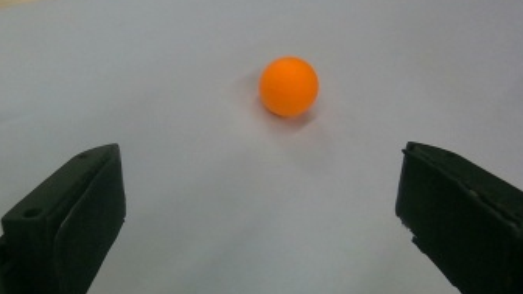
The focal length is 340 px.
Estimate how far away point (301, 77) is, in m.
0.216
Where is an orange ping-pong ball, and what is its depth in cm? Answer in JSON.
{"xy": [290, 80], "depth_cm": 21.5}
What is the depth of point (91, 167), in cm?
7.6
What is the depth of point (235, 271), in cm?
17.3
